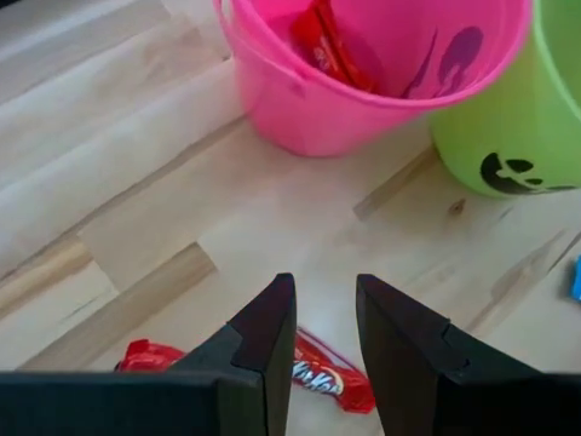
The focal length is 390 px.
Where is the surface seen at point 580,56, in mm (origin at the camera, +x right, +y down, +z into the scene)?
(208, -116, 279)

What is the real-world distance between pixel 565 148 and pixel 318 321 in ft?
0.544

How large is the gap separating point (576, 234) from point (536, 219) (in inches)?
1.51

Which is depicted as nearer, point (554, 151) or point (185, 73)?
point (554, 151)

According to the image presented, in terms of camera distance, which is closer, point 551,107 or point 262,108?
point 551,107

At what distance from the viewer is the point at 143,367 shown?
0.209 meters

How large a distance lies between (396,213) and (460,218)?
5.1 centimetres

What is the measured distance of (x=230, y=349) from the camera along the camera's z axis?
65mm

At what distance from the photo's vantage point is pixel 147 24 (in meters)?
0.257

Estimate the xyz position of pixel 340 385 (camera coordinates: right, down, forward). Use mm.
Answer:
(29, 96, 222)

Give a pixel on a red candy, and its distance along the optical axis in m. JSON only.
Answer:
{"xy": [317, 372], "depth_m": 0.221}

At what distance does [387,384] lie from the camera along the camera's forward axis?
3.19 inches

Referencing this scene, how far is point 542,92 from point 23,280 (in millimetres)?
286

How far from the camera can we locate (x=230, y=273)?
0.242 m

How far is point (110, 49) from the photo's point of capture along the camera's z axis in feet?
0.817

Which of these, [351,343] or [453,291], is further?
[453,291]

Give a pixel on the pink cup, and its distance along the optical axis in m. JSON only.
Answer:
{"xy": [386, 61], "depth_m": 0.273}

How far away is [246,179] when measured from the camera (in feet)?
0.835

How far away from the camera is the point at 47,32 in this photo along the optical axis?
0.793ft
